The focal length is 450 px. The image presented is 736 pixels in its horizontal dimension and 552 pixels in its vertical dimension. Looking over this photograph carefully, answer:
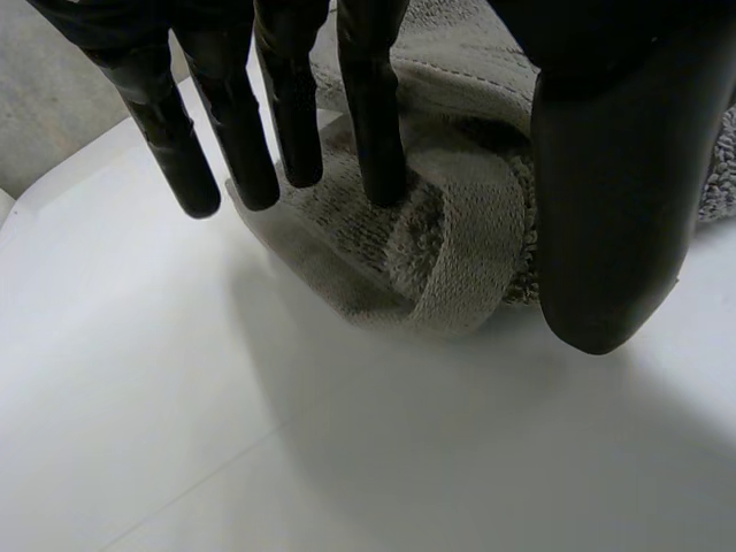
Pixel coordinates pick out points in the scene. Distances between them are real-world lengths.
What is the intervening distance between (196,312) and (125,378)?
0.128 ft

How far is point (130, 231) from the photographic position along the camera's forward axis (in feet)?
0.953

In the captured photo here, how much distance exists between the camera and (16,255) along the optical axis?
374mm

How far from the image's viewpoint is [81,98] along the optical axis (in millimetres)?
519

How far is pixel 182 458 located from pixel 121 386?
5.8 cm

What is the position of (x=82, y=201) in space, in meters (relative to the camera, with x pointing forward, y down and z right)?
(0.385, -0.067, -0.247)

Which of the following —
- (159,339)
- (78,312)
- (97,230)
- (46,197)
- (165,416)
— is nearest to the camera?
(165,416)

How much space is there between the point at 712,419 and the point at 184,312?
0.190 meters

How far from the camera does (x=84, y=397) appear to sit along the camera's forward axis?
0.193 metres

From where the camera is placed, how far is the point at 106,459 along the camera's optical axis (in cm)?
16.2

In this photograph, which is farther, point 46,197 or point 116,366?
point 46,197

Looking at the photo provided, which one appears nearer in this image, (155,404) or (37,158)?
(155,404)

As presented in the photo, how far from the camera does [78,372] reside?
20.8 cm

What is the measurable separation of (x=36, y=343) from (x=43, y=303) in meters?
0.044

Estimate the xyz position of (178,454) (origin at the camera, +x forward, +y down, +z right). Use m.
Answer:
(0.149, 0.058, -0.063)

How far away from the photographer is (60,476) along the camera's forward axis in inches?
6.52

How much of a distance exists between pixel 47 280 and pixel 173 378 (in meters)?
0.194

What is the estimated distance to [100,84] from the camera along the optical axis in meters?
0.518

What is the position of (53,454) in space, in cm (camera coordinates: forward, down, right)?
(17.5, 6.9, -12.4)

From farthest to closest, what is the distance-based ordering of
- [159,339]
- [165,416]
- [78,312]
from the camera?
[78,312] > [159,339] > [165,416]

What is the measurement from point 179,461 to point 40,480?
0.067 meters

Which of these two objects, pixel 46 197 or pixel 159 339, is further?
pixel 46 197

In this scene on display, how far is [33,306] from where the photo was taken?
0.932ft
